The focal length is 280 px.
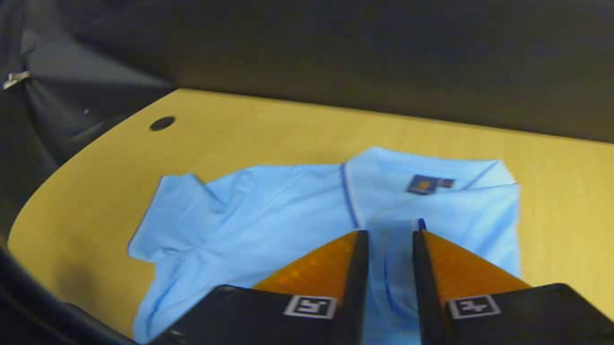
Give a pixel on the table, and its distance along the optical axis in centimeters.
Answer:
(603, 214), 15.9 centimeters

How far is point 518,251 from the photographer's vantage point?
0.595 feet

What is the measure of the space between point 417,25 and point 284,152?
236 millimetres

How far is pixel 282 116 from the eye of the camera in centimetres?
41.6

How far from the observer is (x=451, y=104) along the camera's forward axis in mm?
300

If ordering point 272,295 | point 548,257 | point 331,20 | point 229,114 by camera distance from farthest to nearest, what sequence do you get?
point 229,114 > point 331,20 > point 548,257 > point 272,295

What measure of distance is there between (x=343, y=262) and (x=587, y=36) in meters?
0.313

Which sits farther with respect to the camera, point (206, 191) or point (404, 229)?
point (206, 191)

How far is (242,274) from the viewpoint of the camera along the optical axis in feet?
0.729

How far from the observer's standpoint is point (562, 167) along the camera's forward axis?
0.758 feet

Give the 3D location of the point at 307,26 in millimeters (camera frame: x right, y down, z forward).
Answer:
(-10, -189, 277)

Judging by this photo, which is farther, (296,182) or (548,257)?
(296,182)

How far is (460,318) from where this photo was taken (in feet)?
0.197

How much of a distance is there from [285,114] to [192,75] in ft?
0.839

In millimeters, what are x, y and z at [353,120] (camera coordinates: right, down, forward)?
(66, -85, 381)

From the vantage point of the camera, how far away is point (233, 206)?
11.09 inches

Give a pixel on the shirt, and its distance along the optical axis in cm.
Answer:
(261,214), 26.9 cm

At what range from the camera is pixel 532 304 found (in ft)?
0.170

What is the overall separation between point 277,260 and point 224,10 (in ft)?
1.134
